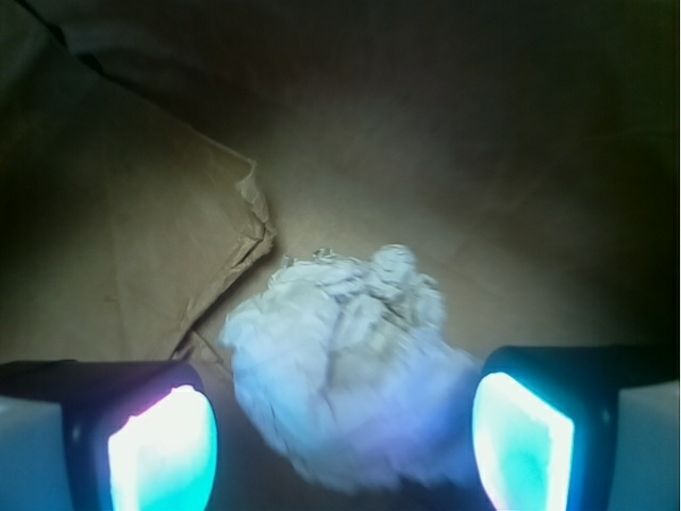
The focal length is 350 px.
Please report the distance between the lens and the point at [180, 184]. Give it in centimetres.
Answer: Looks like 11.6 centimetres.
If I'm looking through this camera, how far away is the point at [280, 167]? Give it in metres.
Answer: Somewhere near 0.114 metres.
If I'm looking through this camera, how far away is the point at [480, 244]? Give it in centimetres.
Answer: About 10.9 centimetres.
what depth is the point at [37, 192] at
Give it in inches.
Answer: Estimated at 4.5 inches.
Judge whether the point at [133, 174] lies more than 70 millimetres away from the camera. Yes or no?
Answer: Yes.
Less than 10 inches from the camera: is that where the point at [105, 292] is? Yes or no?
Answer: Yes.
